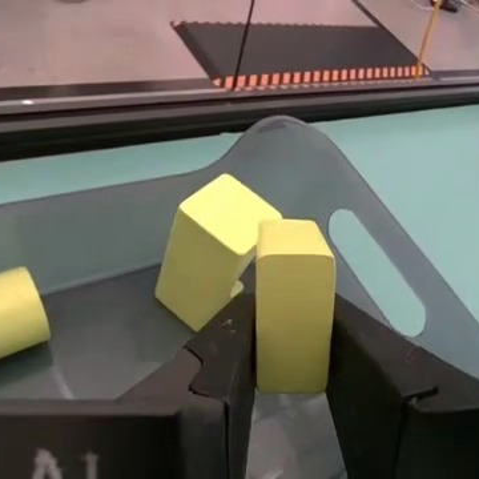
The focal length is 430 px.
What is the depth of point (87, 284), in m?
0.196
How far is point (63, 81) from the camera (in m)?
1.578
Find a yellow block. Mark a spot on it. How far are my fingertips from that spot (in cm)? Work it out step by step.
Where the fingertips would meet: pixel (284, 319), depth ≈ 11.0 cm
Yellow block: pixel (292, 305), depth ≈ 8.8 cm
Ahead = object depth − fingertip depth = 8.8 − 11.0 = -2.2 cm
Right of the fingertips ≈ 0.0 cm
Down from the fingertips ≈ -0.6 cm
Total distance = √(ahead² + right² + down²) = √((-2.2)² + 0.0² + (-0.6)²) = 2.3 cm
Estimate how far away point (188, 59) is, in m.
1.901
